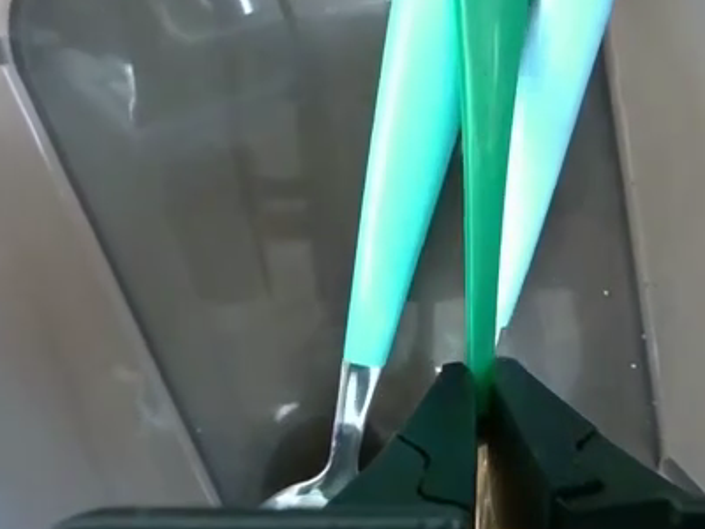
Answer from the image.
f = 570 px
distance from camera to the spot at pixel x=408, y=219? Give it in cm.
12.0
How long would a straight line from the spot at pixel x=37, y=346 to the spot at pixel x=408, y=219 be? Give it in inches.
3.7
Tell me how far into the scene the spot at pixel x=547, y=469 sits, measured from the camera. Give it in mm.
62
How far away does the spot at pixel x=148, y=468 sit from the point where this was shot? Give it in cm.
15.5
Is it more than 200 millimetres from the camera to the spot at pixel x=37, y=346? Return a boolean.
false
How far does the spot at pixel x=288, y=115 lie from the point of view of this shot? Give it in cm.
12.8
